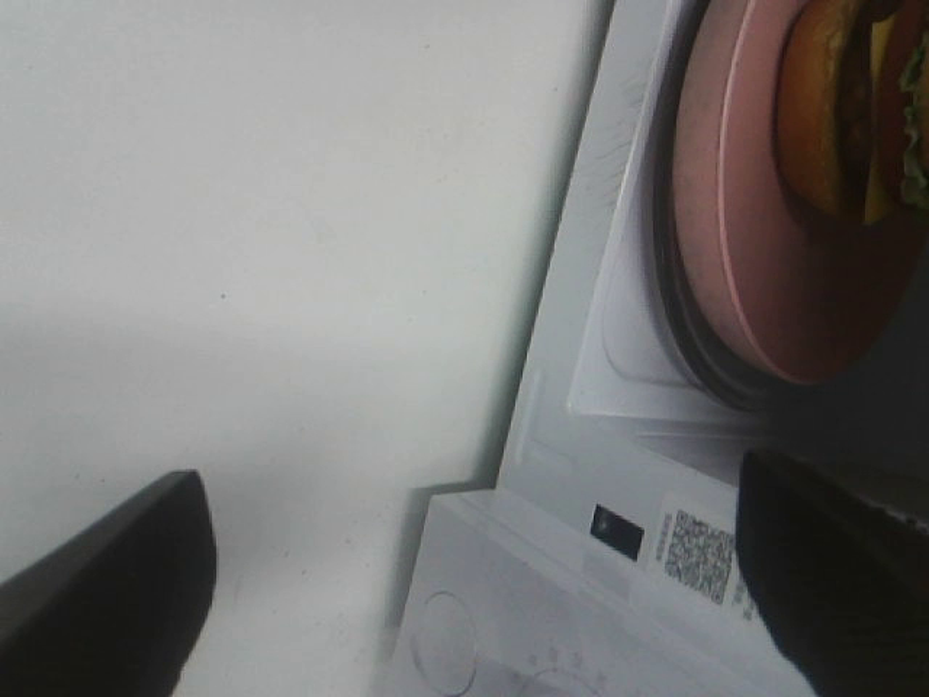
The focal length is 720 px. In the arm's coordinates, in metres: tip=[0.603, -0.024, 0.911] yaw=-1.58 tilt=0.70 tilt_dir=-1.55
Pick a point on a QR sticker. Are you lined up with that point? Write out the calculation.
QR sticker: at (697, 552)
Going straight down, the gripper lands at: (148, 297)
Error right in the picture ~ 0.104 m
Error up in the picture ~ -0.066 m
Picture right, in the arm's axes = (cos(yaw), sin(yaw)) = (cos(-1.58), sin(-1.58)) = (-0.009, -1.000)
Picture up, in the arm's axes = (-sin(yaw), cos(yaw)) = (1.000, -0.009)
Move = error right * picture right + error up * picture up = 0.104 * (-0.009, -1.000) + (-0.066) * (1.000, -0.009) = (-0.067, -0.103) m
Goal = tip + move = (0.603, -0.024) + (-0.067, -0.103) = (0.536, -0.127) m
Distance to move = sqrt((-0.067)**2 + (-0.103)**2) = 0.123 m
Lined up (within 0.02 m)? 0.123 >= 0.02, so no
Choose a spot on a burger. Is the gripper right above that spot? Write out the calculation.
Burger: at (849, 109)
Going straight down, the gripper lands at: (148, 297)
Error right in the picture ~ 0.244 m
Error up in the picture ~ 0.054 m
Picture right, in the arm's axes = (cos(yaw), sin(yaw)) = (cos(-1.58), sin(-1.58)) = (-0.009, -1.000)
Picture up, in the arm's axes = (-sin(yaw), cos(yaw)) = (1.000, -0.009)
Move = error right * picture right + error up * picture up = 0.244 * (-0.009, -1.000) + 0.054 * (1.000, -0.009) = (0.052, -0.244) m
Goal = tip + move = (0.603, -0.024) + (0.052, -0.244) = (0.655, -0.268) m
Distance to move = sqrt(0.052**2 + (-0.244)**2) = 0.249 m
Lined up (within 0.02 m)? 0.249 >= 0.02, so no
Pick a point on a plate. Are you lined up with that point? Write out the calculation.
Plate: at (755, 276)
Going straight down, the gripper lands at: (148, 297)
Error right in the picture ~ 0.226 m
Error up in the picture ~ -0.016 m (measured parallel to the ground, though from here the point appears above the landing spot)
Picture right, in the arm's axes = (cos(yaw), sin(yaw)) = (cos(-1.58), sin(-1.58)) = (-0.009, -1.000)
Picture up, in the arm's axes = (-sin(yaw), cos(yaw)) = (1.000, -0.009)
Move = error right * picture right + error up * picture up = 0.226 * (-0.009, -1.000) + (-0.016) * (1.000, -0.009) = (-0.018, -0.226) m
Goal = tip + move = (0.603, -0.024) + (-0.018, -0.226) = (0.585, -0.250) m
Distance to move = sqrt((-0.018)**2 + (-0.226)**2) = 0.227 m
Lined up (within 0.02 m)? 0.227 >= 0.02, so no
